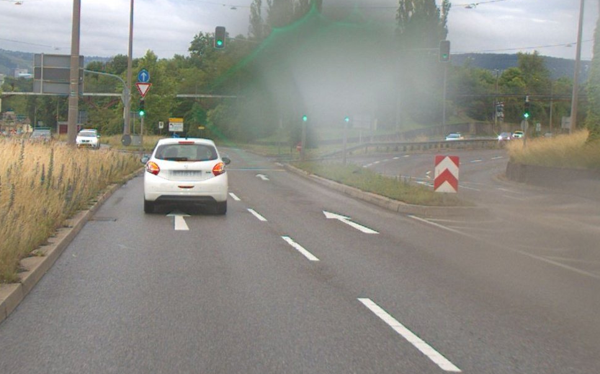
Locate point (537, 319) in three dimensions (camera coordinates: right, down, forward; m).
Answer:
(2.03, 1.08, 8.81)

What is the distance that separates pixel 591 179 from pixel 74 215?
26.4m

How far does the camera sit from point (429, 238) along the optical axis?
15910mm

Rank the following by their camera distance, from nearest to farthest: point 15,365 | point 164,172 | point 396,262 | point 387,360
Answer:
point 15,365, point 387,360, point 396,262, point 164,172

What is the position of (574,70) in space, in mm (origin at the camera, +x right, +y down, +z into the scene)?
(17888, -7309, 66612)

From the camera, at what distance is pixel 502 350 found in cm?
755

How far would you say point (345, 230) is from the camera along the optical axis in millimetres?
16800

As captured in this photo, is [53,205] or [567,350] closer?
[567,350]

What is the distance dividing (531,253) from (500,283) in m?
3.19

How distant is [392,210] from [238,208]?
3271mm

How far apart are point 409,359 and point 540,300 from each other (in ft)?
10.5

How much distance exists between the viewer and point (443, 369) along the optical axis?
22.6 feet

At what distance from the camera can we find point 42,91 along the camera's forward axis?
4004cm

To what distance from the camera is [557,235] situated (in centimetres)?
1744

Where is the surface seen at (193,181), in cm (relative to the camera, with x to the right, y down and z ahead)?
(-203, -10, 1891)

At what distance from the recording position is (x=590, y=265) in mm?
12945

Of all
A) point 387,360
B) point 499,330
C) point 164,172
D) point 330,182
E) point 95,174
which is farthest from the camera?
point 330,182

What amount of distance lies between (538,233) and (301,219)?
421 centimetres

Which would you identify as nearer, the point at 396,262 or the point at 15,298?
the point at 15,298

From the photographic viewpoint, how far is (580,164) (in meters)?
39.5

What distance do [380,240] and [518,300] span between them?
5.62 meters

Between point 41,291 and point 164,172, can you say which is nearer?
point 41,291

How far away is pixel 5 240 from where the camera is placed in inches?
367
